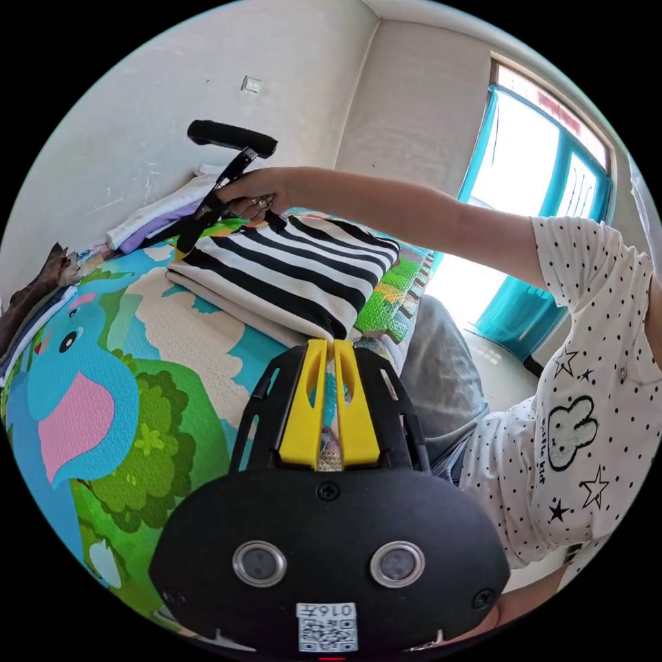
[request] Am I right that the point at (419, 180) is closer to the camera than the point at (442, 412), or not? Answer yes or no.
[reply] No
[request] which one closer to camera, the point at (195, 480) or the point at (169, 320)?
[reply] The point at (195, 480) is the nearer one.
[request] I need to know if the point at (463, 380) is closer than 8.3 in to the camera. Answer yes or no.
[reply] No
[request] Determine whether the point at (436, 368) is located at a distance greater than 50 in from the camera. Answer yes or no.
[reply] No
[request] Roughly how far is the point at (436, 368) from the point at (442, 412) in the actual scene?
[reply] roughly 5 in
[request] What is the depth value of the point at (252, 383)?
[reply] The depth is 8 in.
